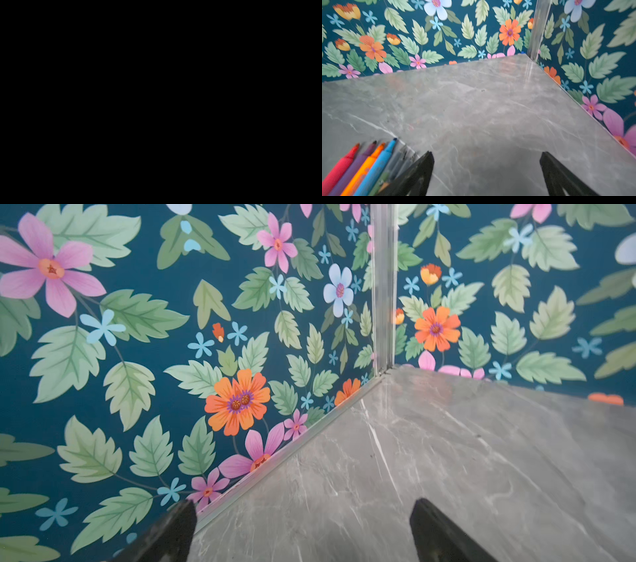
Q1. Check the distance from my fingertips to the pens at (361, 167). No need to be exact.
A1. approx 9 inches

